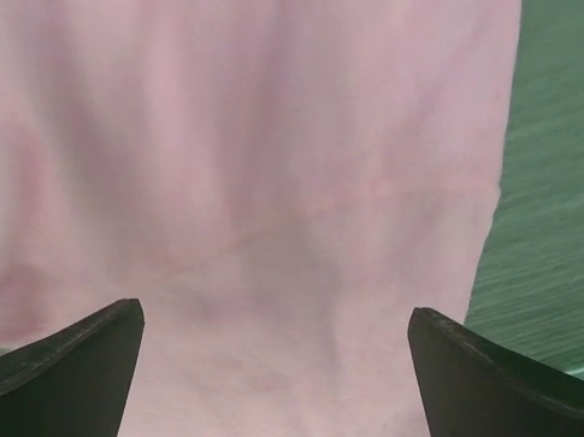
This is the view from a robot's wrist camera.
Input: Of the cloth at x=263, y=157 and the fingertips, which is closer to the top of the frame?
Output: the cloth at x=263, y=157
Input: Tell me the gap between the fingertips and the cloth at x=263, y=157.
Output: 79 millimetres
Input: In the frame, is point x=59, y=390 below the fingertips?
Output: yes
